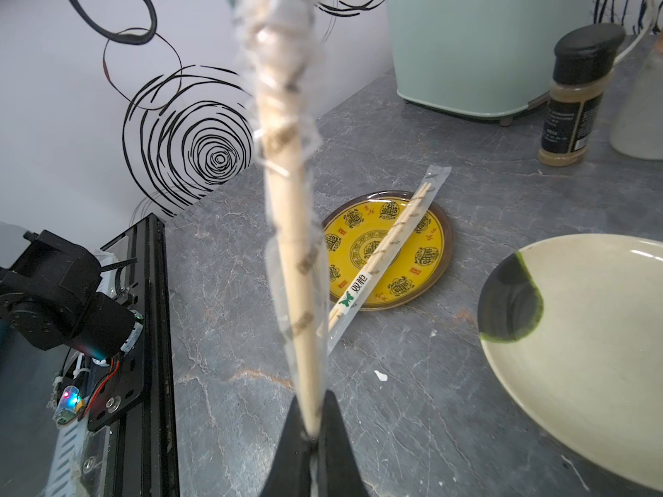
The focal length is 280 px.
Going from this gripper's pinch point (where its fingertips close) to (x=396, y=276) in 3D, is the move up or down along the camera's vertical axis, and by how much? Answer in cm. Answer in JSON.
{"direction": "up", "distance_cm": 2.5}

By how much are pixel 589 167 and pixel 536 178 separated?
0.04 metres

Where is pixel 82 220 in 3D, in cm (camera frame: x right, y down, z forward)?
(-50.1, -5.3, 52.3)

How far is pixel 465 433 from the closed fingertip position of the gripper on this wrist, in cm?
14.8

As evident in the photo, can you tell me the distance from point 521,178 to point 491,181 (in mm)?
27

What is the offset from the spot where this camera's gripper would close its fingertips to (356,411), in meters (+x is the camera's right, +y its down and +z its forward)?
(0.025, 0.068, 0.123)

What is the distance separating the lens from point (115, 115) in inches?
18.55

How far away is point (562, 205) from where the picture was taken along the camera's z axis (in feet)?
0.89

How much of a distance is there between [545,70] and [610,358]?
0.28 metres

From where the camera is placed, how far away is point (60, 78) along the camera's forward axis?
16.36 inches

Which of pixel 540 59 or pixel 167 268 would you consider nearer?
pixel 540 59

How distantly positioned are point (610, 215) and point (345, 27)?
57.6cm

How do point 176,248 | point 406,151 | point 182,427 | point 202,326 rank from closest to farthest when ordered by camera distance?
point 182,427, point 202,326, point 406,151, point 176,248

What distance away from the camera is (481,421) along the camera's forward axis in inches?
7.55

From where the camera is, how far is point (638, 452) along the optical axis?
6.33 inches

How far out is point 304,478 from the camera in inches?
2.42

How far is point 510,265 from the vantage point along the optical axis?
0.23 m

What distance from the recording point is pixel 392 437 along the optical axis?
7.93 inches

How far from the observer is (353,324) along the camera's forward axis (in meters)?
0.27

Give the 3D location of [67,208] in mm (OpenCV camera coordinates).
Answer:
(-512, -72, 503)

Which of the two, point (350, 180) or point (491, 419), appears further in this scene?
point (350, 180)

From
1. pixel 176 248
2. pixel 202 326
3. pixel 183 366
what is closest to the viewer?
pixel 183 366

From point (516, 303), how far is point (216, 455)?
10.60 inches

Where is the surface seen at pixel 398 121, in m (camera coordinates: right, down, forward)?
(0.107, -0.195, 0.465)

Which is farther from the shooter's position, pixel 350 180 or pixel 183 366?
pixel 350 180

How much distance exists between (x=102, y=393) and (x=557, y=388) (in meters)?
0.43

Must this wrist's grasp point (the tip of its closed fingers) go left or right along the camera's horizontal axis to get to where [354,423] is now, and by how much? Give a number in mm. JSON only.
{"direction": "right", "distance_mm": 23}
